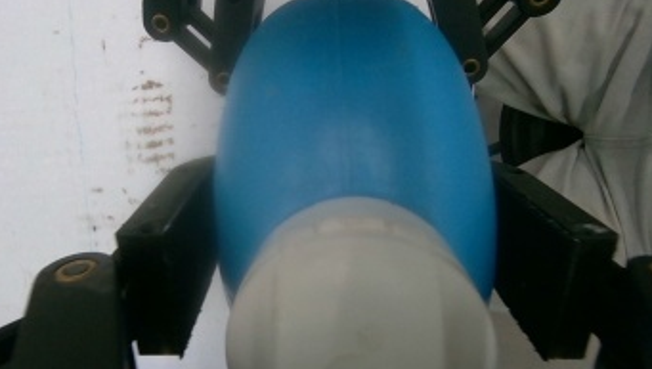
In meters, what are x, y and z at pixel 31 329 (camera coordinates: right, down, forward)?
(-0.048, 0.024, 0.065)

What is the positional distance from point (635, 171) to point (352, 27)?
0.446m

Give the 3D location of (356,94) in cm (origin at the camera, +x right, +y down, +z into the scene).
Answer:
(0.4, -1.3, 6.1)

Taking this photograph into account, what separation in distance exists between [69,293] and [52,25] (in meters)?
0.319

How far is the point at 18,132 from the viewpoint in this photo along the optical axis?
31.9 cm

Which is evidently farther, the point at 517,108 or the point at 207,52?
the point at 517,108

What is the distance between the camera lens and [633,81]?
0.406 meters

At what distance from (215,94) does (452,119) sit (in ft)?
0.889

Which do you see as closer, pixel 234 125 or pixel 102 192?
pixel 234 125

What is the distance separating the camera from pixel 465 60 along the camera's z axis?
9.7 centimetres

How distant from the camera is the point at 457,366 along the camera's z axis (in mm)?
43

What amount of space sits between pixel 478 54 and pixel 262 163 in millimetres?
63

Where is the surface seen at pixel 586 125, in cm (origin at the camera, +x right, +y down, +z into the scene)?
(29.1, -6.7, 47.6)

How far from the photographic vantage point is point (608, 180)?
436 mm

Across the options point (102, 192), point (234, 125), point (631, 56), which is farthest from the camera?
point (631, 56)

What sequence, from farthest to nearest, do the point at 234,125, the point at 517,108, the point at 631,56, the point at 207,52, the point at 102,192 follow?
the point at 517,108 > the point at 631,56 > the point at 102,192 > the point at 207,52 > the point at 234,125

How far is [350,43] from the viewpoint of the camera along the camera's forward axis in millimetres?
78

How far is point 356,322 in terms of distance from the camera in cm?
4.2

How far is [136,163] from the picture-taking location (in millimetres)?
318

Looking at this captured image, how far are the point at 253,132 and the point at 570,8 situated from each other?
44.7 centimetres

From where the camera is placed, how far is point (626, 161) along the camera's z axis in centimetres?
42.5

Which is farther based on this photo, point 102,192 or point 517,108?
point 517,108

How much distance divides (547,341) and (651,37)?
0.422 m
